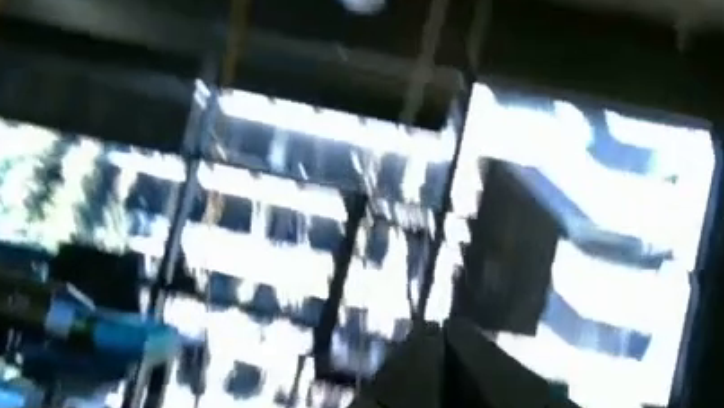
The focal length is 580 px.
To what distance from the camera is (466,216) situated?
2.937m

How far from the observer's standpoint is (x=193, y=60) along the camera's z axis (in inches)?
120.70

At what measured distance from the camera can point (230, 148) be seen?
9.922 feet

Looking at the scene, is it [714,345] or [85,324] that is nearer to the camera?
[85,324]

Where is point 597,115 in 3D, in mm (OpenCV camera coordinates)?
(1221, -455, 2999)

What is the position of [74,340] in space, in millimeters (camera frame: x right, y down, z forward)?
(-1073, 512, 2173)

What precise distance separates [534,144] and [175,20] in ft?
6.422

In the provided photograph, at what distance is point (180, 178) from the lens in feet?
9.871

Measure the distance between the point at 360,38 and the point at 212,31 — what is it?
29.94 inches

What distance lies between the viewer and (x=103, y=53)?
3058 mm

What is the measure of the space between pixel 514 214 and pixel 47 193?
7.813 ft

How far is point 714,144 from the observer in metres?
2.982

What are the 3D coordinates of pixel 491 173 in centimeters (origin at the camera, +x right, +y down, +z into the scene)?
(66.4, -15.4, 297.6)

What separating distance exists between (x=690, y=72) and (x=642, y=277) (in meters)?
1.106

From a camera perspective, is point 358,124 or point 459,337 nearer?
point 459,337

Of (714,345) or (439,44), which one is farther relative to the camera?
(439,44)

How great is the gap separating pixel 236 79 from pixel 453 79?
111.8 cm

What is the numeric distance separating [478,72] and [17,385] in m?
2.991

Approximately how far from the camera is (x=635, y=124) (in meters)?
2.989

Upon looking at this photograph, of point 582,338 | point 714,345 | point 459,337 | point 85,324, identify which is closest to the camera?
point 459,337

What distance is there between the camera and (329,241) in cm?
298.4

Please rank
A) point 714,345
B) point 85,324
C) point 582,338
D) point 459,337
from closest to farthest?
point 459,337, point 85,324, point 714,345, point 582,338

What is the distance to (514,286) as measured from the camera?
2.932m
